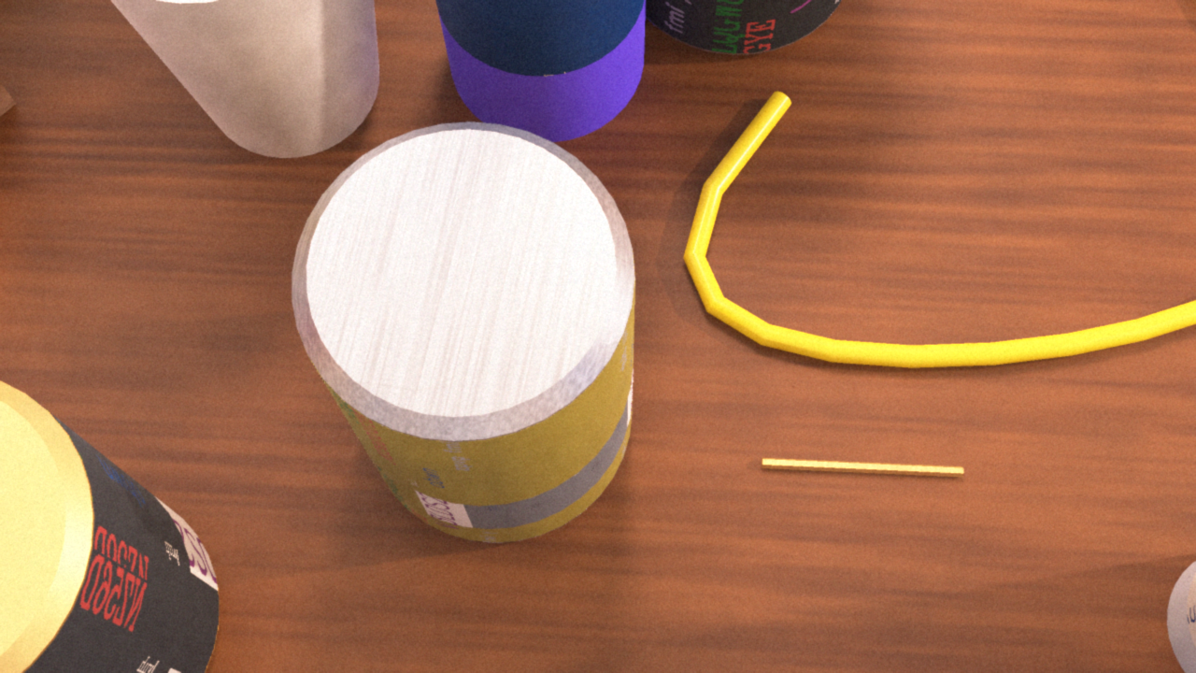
Who is nearer to the camera, pixel (704, 229) or the can at (475, 325)?

The can at (475, 325) is closer.

Quick sanity check: pixel (1172, 313) more than 40 inches out from the camera? Return a boolean.

false

Pixel (66, 474) is how far from the camera? Measure in inches.

Estimated at 11.9 inches.

